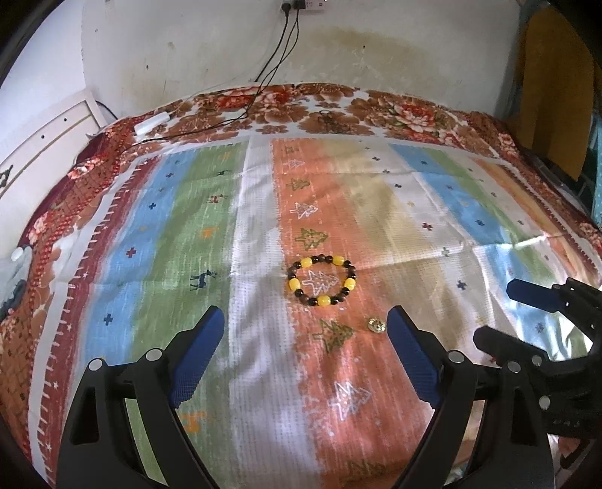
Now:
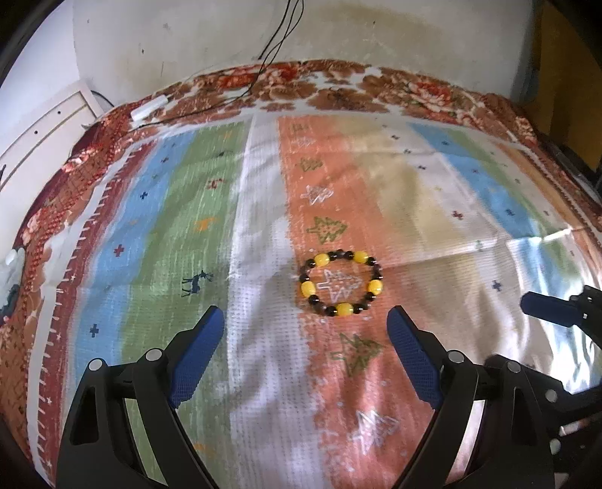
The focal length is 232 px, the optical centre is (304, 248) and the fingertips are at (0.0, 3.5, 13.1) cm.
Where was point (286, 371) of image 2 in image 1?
[276, 348]
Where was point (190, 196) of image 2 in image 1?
[195, 208]
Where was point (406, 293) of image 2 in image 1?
[376, 290]
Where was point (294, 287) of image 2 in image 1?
[283, 284]
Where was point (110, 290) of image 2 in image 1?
[124, 285]
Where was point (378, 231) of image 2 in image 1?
[354, 240]
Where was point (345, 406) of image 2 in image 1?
[324, 377]
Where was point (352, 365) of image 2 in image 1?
[330, 344]
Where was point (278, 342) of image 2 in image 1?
[270, 325]
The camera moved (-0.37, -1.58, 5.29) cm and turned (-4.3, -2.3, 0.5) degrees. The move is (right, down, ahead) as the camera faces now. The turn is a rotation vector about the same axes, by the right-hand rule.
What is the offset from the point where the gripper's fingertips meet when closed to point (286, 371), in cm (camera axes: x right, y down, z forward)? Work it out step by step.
Match in image 1: (276, 348)
Lens distortion: too large to triangulate
Depth by eye ~ 16.3 cm
Right of the camera ~ -1.4 cm
Down from the camera ~ 9.6 cm
From the fingertips = (right, down, depth) - fingertips = (-1.4, 9.6, 16.3) - (0.0, 3.5, 13.1) = (-1.4, 6.1, 3.2) cm
If I closed now, would that point be between the fingertips? no
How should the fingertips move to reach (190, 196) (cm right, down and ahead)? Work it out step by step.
Match in image 1: (195, 208)
Lens distortion: too large to triangulate
Depth by eye ~ 29.2 cm
Right of the camera ~ -16.1 cm
Down from the camera ~ -7.3 cm
From the fingertips = (right, down, depth) - fingertips = (-16.1, -7.3, 29.2) - (0.0, 3.5, 13.1) = (-16.1, -10.8, 16.1) cm
If I closed now, would that point be between the fingertips? no
